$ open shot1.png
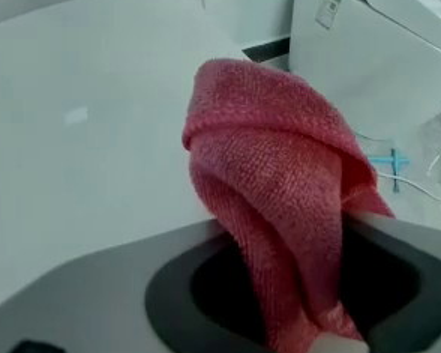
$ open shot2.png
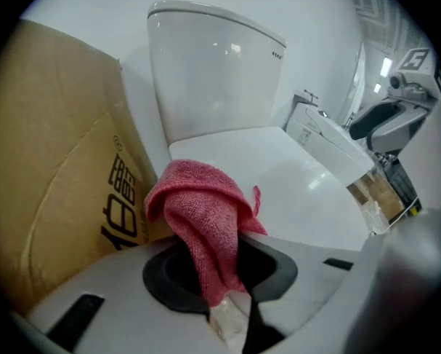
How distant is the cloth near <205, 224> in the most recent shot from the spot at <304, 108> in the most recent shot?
Approx. 92.1 centimetres.
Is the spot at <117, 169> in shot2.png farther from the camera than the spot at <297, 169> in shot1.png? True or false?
True.
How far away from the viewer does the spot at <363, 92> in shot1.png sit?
Approx. 55.1 centimetres.
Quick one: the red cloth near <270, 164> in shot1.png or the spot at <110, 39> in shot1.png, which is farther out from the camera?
The spot at <110, 39> in shot1.png.
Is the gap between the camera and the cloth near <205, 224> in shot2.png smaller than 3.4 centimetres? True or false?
False.
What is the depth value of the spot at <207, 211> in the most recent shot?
Approx. 7.1 centimetres.
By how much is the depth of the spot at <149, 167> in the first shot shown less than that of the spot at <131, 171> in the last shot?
5.5 centimetres.
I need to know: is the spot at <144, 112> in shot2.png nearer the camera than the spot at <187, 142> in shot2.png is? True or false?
False.
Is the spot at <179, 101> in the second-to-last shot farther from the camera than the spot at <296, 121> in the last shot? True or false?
False.
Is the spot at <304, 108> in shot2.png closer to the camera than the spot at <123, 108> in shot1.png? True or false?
False.
